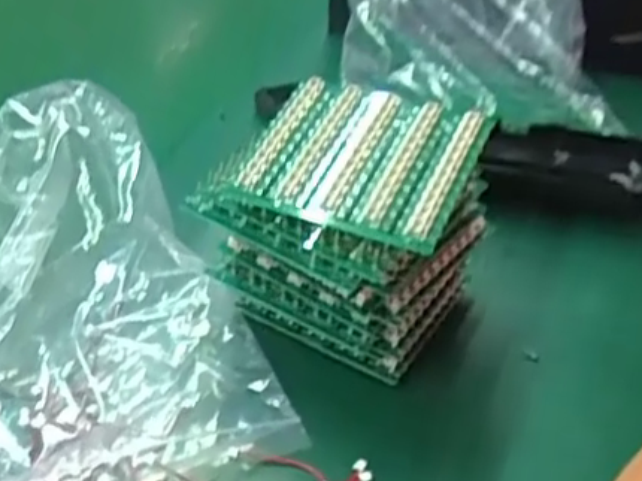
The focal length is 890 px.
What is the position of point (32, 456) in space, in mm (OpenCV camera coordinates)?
(-123, 92, 367)

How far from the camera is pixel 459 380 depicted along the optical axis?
0.411 meters

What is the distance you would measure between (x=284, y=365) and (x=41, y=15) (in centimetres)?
112.2

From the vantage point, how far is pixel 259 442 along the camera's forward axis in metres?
0.381

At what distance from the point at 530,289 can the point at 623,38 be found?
338mm

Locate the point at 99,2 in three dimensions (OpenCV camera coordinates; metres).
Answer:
(-0.337, -0.363, 1.333)

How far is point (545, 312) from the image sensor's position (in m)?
0.446

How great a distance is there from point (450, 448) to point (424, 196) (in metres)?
0.109

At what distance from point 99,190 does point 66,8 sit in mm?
1028

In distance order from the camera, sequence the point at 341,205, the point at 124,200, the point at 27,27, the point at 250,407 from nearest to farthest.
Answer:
the point at 341,205, the point at 250,407, the point at 124,200, the point at 27,27

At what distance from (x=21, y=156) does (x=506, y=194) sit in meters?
0.263

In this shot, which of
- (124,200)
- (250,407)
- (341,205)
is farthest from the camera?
(124,200)

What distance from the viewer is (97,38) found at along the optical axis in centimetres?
139.2

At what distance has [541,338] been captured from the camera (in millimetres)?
437

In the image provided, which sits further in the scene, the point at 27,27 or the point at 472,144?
the point at 27,27

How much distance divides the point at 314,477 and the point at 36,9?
1.169m

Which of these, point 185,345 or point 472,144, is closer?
point 472,144

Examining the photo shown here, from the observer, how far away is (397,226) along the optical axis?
1.126 ft

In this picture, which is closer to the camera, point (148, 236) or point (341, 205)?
point (341, 205)

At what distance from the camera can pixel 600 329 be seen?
1.451ft

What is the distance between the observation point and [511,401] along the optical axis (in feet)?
1.334

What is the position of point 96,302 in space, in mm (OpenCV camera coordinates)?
(-107, 30, 416)

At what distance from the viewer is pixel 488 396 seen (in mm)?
407
